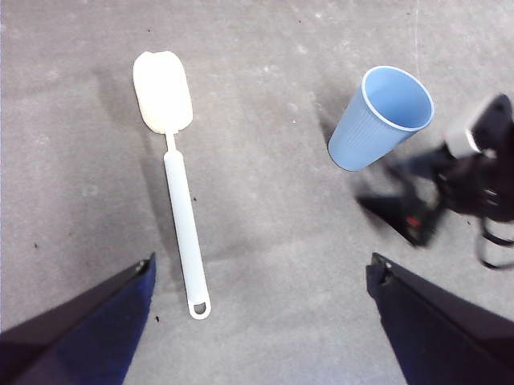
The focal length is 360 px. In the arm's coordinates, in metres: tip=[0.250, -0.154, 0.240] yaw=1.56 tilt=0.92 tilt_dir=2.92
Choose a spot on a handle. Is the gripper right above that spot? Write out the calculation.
Handle: at (177, 176)
Spot straight below the gripper: (195, 358)
Gap right in the picture ≈ -0.036 m
Gap up in the picture ≈ 0.162 m
Picture right, in the arm's axes = (cos(yaw), sin(yaw)) = (cos(1.56), sin(1.56)) = (0.011, 1.000)
Picture up, in the arm's axes = (-sin(yaw), cos(yaw)) = (-1.000, 0.011)
Move = gap right · picture right + gap up · picture up = -0.036 · (0.011, 1.000) + 0.162 · (-1.000, 0.011) = (-0.162, -0.034) m
Target = tip + move = (0.250, -0.154) + (-0.162, -0.034) = (0.088, -0.188) m
Distance to move = √((-0.162)² + (-0.034)²) = 0.166 m
Lined up (within 0.02 m)? 0.166 ≥ 0.02, so no
